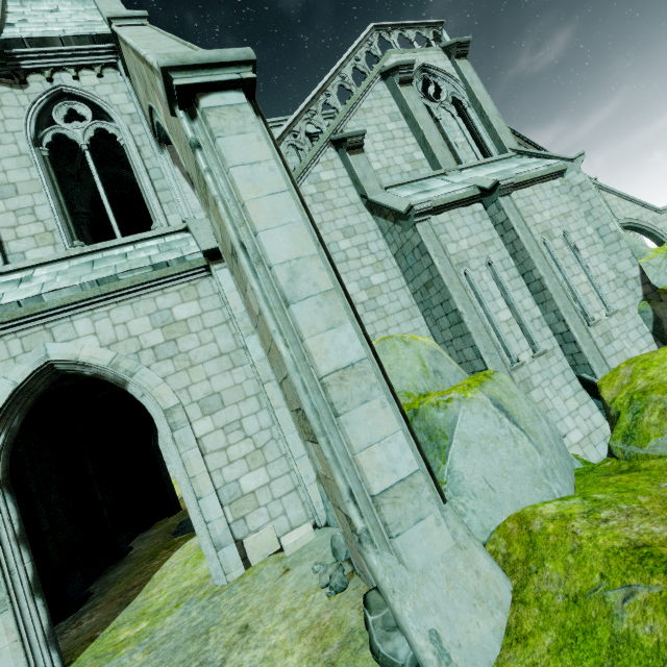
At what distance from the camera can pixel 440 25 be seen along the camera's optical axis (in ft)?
44.3

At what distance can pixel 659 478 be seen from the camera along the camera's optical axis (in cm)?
333

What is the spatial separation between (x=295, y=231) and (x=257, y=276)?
22.1 inches

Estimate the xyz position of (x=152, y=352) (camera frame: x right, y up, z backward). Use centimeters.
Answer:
(-353, -38, -651)

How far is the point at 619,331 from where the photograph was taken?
10469 millimetres

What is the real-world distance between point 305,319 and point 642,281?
13.1 metres

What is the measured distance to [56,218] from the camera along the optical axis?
729 cm

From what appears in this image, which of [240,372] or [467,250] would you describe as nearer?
[240,372]

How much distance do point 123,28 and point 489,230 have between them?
33.7 ft

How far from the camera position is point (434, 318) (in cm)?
941

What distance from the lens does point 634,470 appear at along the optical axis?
12.5 ft

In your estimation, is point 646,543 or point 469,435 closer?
point 646,543

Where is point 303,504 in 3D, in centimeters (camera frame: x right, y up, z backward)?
(-58, -335, -652)

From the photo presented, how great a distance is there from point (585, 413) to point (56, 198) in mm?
14159

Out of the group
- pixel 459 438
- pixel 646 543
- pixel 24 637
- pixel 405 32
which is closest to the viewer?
pixel 646 543

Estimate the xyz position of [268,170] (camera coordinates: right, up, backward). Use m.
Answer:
(-0.65, 1.62, -3.31)

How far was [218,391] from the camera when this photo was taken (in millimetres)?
6652

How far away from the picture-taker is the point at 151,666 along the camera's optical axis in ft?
14.4

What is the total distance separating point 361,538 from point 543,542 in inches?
57.4

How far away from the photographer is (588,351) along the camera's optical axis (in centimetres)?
919

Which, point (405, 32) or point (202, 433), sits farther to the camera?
point (405, 32)

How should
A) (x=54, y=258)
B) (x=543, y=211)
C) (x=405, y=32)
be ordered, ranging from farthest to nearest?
(x=405, y=32) → (x=543, y=211) → (x=54, y=258)

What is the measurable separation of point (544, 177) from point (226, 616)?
46.9 ft
